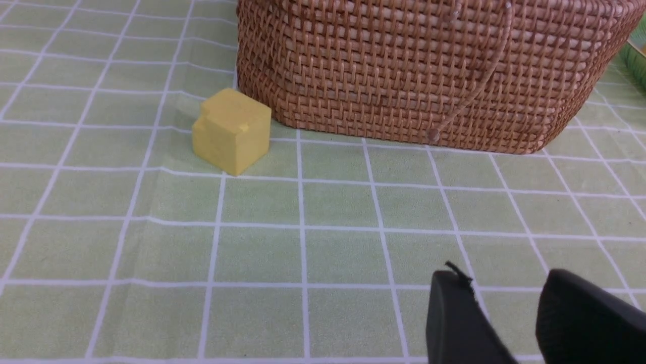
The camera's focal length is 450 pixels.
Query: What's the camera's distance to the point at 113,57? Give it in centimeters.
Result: 35.8 cm or so.
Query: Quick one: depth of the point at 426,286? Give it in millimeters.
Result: I'd say 250 mm.
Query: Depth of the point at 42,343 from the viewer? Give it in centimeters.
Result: 19.7 cm from the camera.
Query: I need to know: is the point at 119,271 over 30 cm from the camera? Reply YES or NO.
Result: NO.
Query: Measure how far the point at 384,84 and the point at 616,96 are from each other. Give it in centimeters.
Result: About 27.8 cm.
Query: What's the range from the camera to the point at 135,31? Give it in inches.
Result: It's 15.3 in away.
